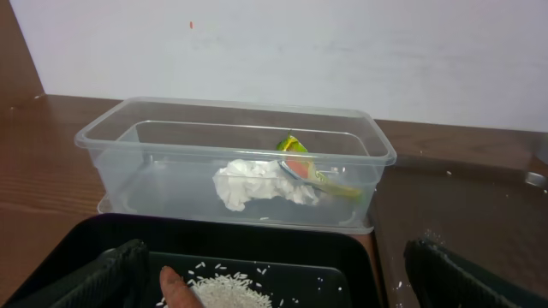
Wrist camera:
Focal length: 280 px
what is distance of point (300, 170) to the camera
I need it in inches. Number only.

11.1

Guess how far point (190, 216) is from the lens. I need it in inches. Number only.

12.9

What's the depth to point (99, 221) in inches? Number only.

10.4

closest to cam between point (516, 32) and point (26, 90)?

point (516, 32)

